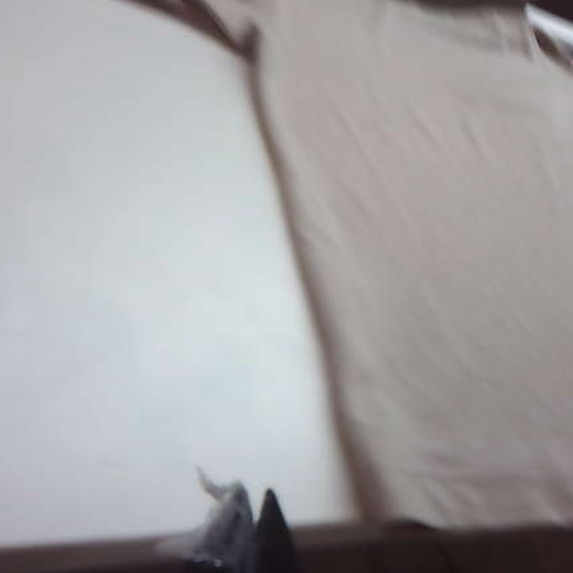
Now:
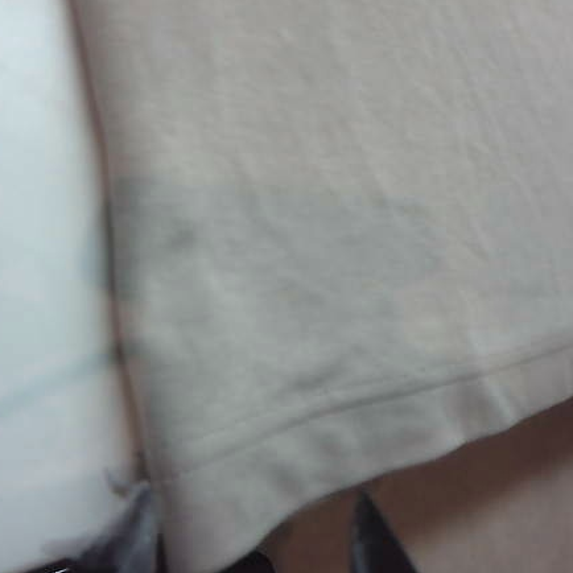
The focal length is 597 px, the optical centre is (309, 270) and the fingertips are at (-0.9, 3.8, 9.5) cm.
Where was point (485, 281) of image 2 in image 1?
[558, 428]
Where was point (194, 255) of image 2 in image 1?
[373, 389]
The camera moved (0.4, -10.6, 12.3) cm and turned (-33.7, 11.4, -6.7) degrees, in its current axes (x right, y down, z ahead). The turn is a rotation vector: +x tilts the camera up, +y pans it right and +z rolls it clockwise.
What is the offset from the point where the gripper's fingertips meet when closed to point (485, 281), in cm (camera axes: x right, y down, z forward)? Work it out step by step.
Match in image 1: (558, 428)
Lens distortion: small
With the camera's turn undone = (558, 428) rotated by (33.7, -11.4, 6.7) degrees = (429, 87)
Shift in y = 87 − 281 = -194 px
Pixels from centre = 87 − 270 = -183 px
Depth = (focal length × move down − pixels from centre × move ahead) / shift = (597 × (-10.6) − (-183) × 12.3) / (-194) = (-6328.2 − (-2250.9)) / (-194) = -4077.3 / (-194) = 21.0 cm
Right of the camera = (x − centre x) × depth / focal length = (485 − 309) × 21.0 / 597 = 6.2 cm
Down from the camera = (y − centre y) × depth / focal length = (281 − 270) × 21.0 / 597 = 0.4 cm
From the fingertips = (right, down, depth) − fingertips = (6.2, 0.4, 21.0) − (-0.9, 3.8, 9.5) = (7.1, -3.4, 11.5) cm
Between the fingers? no
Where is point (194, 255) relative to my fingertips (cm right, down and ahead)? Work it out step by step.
Match in image 1: (373, 389)
Lens distortion: small
With the camera's turn undone = (373, 389) rotated by (33.7, -11.4, 6.7) degrees = (258, 23)
Shift in y = 23 − 255 = -232 px
Pixels from centre = 23 − 270 = -247 px
Depth = (focal length × move down − pixels from centre × move ahead) / shift = (597 × (-10.6) − (-247) × 12.3) / (-232) = (-6328.2 − (-3038.1)) / (-232) = -3290.1 / (-232) = 14.2 cm
Right of the camera = (x − centre x) × depth / focal length = (194 − 309) × 14.2 / 597 = -2.7 cm
Down from the camera = (y − centre y) × depth / focal length = (255 − 270) × 14.2 / 597 = -0.4 cm
From the fingertips = (right, down, depth) − fingertips = (-2.7, -0.4, 14.2) − (-0.9, 3.8, 9.5) = (-1.8, -4.2, 4.7) cm
Between the fingers? no
